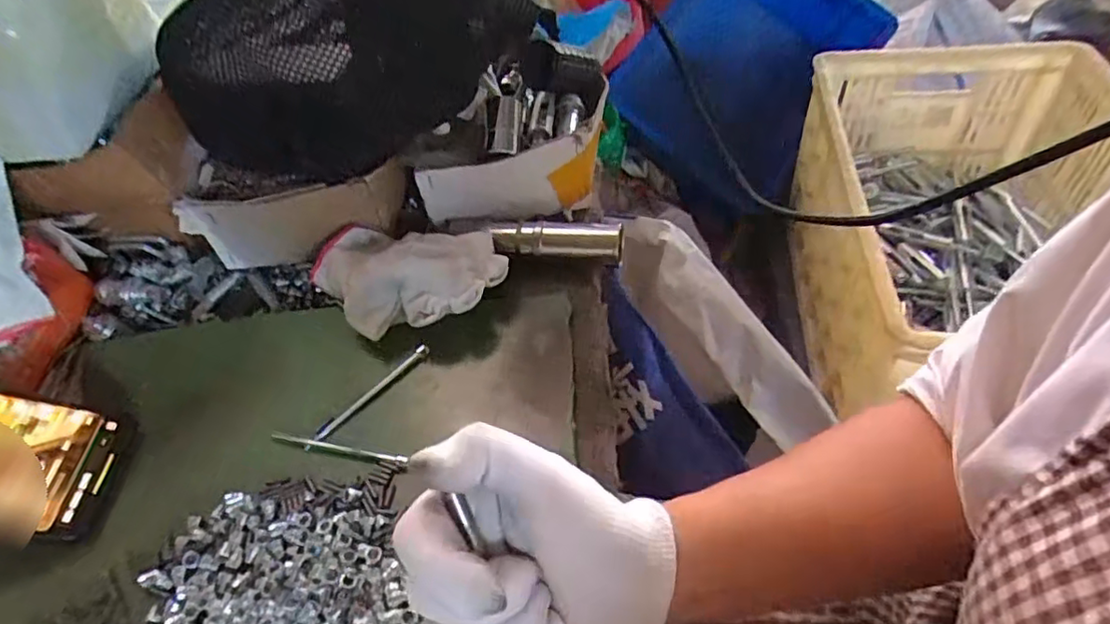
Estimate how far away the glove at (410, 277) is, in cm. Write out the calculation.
Edges: (311, 271), (505, 279)
Real size parallel to the image plane ≈ 12.6 cm
Size in pixels = √((505 − 311)² + (279 − 271)²) = 194 px
Focal length ≈ 610 px
Depth = focal length × real size ÷ size in pixels = 610 × 12.6 ÷ 194 = 39.6 cm
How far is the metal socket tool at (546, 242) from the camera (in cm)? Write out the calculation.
Edges: (492, 239), (622, 243)
Real size parallel to the image plane ≈ 8.8 cm
Size in pixels = √((622 − 492)² + (243 − 239)²) = 130 px
Depth = focal length × real size ÷ size in pixels = 610 × 8.8 ÷ 130 = 41.3 cm
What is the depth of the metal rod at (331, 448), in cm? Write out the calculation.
Edges: (270, 437), (407, 463)
Real size parallel to the image plane ≈ 7.9 cm
Size in pixels = √((407 − 270)² + (463 − 437)²) = 139 px
Depth = focal length × real size ÷ size in pixels = 610 × 7.9 ÷ 139 = 34.7 cm
